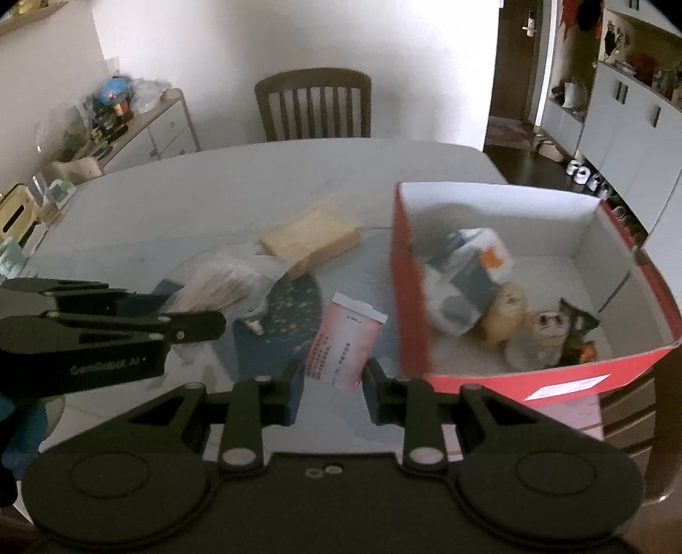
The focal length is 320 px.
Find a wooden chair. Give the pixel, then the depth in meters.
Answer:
[313, 108], 1.033 meters

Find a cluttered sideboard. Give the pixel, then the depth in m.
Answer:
(106, 128), 0.756 m

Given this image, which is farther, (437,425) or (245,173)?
(245,173)

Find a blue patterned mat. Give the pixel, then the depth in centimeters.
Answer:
(290, 307), 33.7 centimeters

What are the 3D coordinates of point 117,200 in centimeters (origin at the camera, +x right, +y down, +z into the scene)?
(-47.3, -19.9, 52.4)

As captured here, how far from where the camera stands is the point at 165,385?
0.931 feet

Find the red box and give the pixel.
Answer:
(411,298)

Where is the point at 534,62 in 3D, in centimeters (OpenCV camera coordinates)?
(158.3, -189.3, 167.8)

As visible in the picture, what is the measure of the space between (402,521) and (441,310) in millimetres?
233

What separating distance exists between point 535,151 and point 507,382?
2480mm

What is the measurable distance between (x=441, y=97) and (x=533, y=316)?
1.069m

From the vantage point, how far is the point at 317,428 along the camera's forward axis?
26.1cm

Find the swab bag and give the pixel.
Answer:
(229,283)

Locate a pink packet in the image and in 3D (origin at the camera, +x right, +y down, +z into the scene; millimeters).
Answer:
(345, 341), at (2, 20, 130)

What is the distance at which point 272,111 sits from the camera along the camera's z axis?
1030 millimetres

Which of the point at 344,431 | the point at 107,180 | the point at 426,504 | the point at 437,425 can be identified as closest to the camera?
the point at 426,504

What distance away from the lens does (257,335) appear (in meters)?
0.317

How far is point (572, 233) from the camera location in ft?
1.032

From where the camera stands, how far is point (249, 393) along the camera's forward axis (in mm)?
87

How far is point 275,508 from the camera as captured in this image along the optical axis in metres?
0.043

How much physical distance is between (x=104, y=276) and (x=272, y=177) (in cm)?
32.2

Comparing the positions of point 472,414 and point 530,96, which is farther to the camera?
point 530,96

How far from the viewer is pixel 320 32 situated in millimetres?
798
